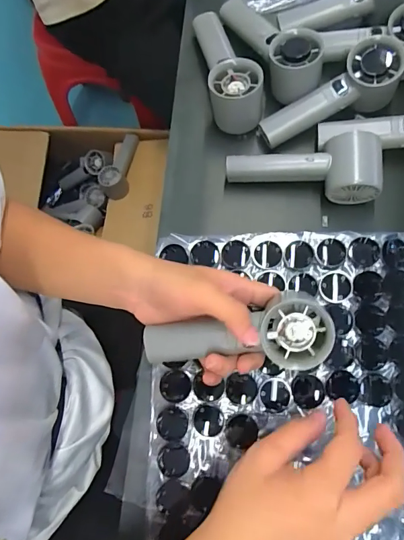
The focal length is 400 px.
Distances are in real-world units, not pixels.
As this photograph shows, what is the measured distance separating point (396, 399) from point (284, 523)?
0.170 m

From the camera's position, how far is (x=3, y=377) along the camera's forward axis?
1.053ft

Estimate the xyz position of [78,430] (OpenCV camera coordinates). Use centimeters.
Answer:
(-14.3, 18.7, 47.0)

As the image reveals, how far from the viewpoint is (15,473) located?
0.343 m

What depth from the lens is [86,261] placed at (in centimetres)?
36.4

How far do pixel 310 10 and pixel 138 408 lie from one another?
488 mm

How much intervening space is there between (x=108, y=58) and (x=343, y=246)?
0.634 meters

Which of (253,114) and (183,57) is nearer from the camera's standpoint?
(253,114)

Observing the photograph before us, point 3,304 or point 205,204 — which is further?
point 205,204

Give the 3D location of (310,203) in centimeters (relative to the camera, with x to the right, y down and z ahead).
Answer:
(12.3, -7.5, 45.4)

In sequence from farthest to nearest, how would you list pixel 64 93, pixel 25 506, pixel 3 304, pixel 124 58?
pixel 64 93 > pixel 124 58 > pixel 25 506 > pixel 3 304

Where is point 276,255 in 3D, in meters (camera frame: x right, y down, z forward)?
(0.075, -0.014, 0.402)

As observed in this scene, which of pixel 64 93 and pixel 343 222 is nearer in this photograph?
pixel 343 222

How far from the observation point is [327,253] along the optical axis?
398 millimetres

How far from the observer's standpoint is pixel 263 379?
38.4cm

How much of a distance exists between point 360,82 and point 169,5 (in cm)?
54.3

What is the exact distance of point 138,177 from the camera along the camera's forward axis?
3.171 feet

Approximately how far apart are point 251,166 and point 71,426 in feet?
1.166

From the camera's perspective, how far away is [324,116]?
43.6 centimetres

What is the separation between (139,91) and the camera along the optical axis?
0.794 meters

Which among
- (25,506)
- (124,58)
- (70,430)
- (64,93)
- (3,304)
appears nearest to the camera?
(3,304)

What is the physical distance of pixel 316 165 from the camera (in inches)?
16.19

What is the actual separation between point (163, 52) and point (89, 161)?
0.339m
